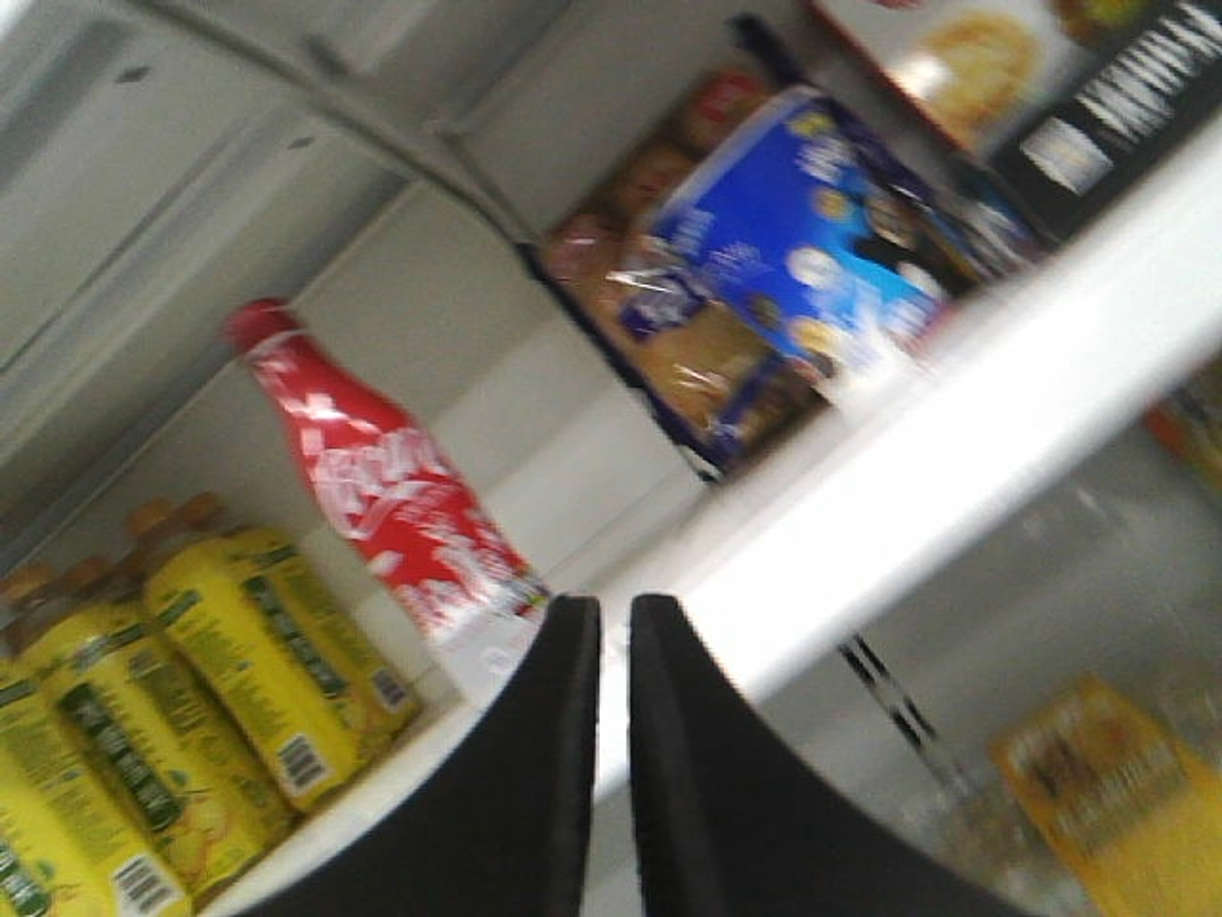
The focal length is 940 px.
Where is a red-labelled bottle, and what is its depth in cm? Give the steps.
Location: (384, 482)
Edge pixels: (334, 528), (438, 447)
Apparent size = √((438 − 334)² + (528 − 447)²) = 132 px
Actual size ≈ 5.1 cm
Distance from the camera = focal length × actual size / apparent size = 940 × 5.1 / 132 = 36.3 cm
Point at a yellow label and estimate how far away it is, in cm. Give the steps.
Location: (1117, 793)
Edge pixels: (1063, 860), (1201, 760)
Apparent size = √((1201 − 1063)² + (860 − 760)²) = 170 px
Actual size ≈ 7.1 cm
Distance from the camera = focal length × actual size / apparent size = 940 × 7.1 / 170 = 39.3 cm
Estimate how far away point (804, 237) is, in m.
0.38
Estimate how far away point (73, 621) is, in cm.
53.5
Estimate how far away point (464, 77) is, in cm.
59.1
